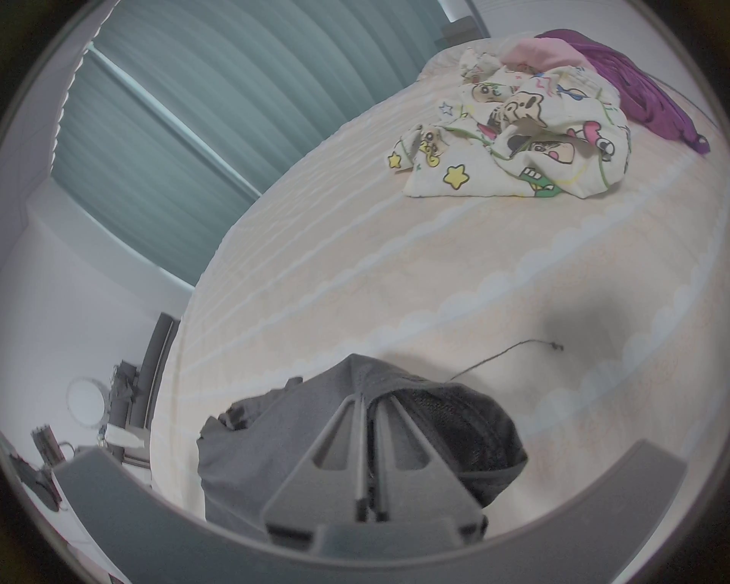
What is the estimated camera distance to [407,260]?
6.15 inches

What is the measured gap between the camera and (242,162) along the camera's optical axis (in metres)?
1.108

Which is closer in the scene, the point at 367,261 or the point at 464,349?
the point at 464,349

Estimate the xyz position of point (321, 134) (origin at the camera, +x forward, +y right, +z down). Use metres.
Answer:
(1.076, -0.283, -1.042)

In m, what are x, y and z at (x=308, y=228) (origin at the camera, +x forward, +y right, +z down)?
(0.308, -0.091, -0.105)

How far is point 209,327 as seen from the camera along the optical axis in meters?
0.400

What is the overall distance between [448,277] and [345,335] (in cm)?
9.0

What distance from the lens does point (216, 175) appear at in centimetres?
111.5

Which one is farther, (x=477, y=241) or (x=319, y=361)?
(x=319, y=361)

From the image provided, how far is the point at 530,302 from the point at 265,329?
26.7 cm

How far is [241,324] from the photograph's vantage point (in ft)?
0.944

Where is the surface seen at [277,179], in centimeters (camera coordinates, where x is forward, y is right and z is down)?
(127.6, -64.5, -84.2)

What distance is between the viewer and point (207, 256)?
1.681 m

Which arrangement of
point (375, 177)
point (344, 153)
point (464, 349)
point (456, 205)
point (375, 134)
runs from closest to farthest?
point (464, 349), point (456, 205), point (375, 177), point (375, 134), point (344, 153)

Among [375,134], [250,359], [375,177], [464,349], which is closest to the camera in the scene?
[464,349]

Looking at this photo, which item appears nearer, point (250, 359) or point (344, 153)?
point (250, 359)

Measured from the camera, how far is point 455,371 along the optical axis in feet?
0.325

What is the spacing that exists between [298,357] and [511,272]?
18.2 cm

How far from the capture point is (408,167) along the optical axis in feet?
0.688

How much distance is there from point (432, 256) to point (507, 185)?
0.086 m

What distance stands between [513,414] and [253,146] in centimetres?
166.2

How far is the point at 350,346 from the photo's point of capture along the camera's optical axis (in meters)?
0.147

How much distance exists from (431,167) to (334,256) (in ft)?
0.454
